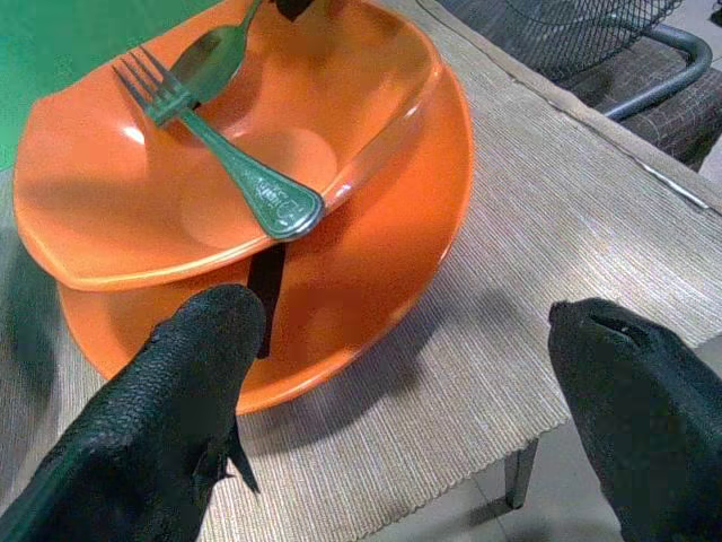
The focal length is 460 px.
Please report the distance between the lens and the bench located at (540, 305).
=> 16.5 cm.
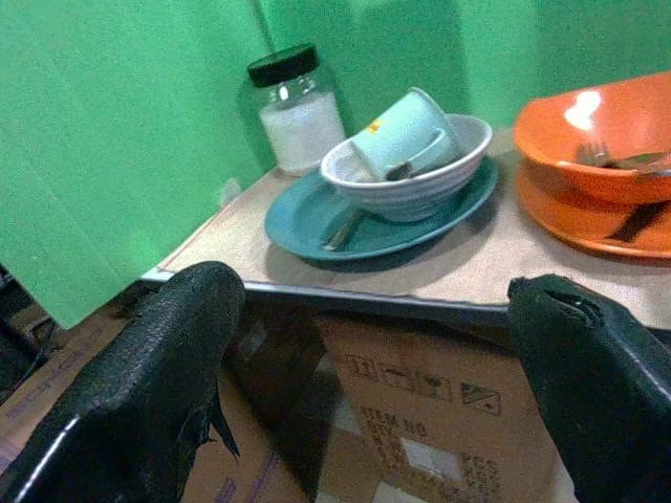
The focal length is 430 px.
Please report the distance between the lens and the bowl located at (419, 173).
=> 35.7 cm.
